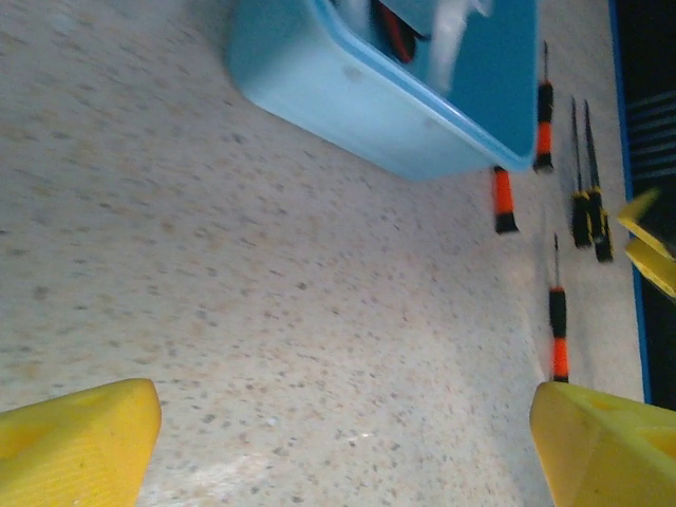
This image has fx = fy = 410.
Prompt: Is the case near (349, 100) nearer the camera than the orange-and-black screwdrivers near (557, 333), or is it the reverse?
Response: The case.

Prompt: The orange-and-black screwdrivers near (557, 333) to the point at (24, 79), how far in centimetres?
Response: Roughly 39.8 centimetres.

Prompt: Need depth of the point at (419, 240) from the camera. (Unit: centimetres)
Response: Roughly 26.1 centimetres.

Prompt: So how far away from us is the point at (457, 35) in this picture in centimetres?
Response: Roughly 14.2 centimetres.

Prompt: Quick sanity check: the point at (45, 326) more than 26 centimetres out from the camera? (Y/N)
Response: N.

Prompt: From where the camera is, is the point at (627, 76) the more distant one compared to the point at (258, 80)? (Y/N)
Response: Y.

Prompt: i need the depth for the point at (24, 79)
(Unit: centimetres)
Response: Roughly 13.5 centimetres.

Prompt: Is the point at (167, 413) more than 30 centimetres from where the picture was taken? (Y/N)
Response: N.

